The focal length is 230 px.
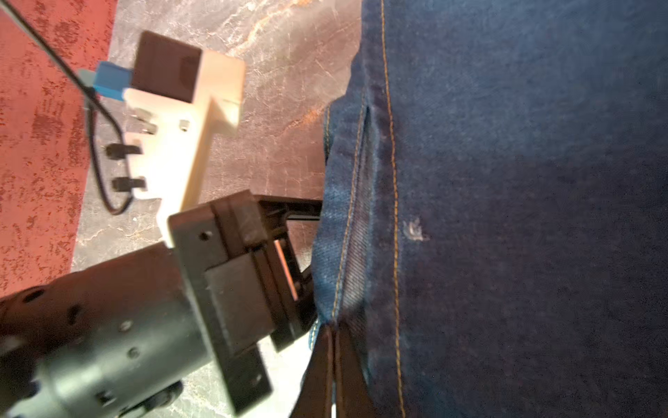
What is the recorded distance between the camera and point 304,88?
0.664 ft

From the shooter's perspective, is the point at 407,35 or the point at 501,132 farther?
the point at 407,35

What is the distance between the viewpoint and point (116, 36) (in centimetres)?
36.1

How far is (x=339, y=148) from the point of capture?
114 millimetres

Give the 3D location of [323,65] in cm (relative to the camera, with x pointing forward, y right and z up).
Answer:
(19.6, -0.5, 10.8)

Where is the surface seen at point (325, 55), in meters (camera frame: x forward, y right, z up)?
(0.195, -0.003, 0.115)

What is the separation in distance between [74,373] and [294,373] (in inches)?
5.80

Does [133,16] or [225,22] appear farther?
[133,16]

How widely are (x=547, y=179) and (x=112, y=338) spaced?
162 millimetres

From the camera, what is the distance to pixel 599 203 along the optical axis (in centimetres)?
8.0

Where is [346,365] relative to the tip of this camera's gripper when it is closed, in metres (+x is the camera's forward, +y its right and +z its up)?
(-0.022, 0.006, 0.004)

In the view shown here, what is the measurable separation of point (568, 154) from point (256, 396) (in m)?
0.133

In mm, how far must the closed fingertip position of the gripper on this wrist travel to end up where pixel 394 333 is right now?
29

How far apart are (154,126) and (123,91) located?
0.016m

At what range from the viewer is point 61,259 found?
0.403m

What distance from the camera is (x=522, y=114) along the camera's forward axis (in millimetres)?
90

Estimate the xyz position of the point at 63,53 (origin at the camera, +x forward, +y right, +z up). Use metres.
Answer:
(0.373, -0.424, 0.224)

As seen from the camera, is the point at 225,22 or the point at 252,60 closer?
the point at 252,60

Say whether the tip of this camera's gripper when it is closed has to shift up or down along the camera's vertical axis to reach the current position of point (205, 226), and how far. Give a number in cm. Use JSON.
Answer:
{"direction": "up", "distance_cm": 4.3}

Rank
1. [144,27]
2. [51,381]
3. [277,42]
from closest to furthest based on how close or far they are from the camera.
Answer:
[51,381], [277,42], [144,27]

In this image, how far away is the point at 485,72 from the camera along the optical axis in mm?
96

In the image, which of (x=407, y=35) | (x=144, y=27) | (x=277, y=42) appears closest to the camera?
(x=407, y=35)

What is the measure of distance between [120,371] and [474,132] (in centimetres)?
15.3

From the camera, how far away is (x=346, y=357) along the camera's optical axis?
0.248 ft

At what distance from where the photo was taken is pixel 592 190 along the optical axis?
8.1 cm

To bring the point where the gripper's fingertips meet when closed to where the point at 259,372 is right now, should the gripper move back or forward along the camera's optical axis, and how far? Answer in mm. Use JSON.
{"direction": "back", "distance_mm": 17}
